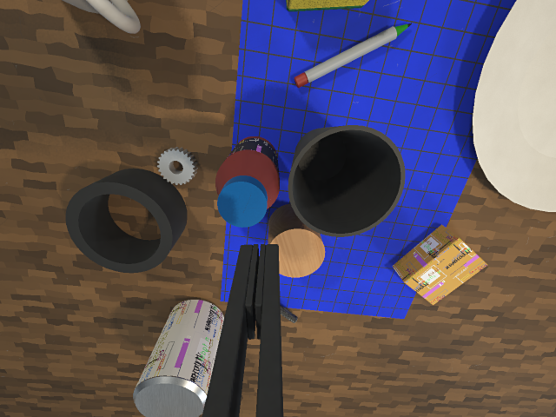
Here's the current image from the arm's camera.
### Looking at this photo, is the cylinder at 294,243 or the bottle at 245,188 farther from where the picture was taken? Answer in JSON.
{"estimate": "cylinder"}

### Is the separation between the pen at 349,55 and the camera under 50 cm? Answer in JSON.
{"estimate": true}

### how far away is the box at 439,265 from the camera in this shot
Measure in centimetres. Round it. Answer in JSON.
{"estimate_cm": 29}

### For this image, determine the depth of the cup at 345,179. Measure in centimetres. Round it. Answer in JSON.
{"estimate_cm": 25}

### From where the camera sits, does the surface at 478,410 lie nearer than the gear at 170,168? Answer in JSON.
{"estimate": false}

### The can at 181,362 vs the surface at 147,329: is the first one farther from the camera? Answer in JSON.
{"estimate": false}

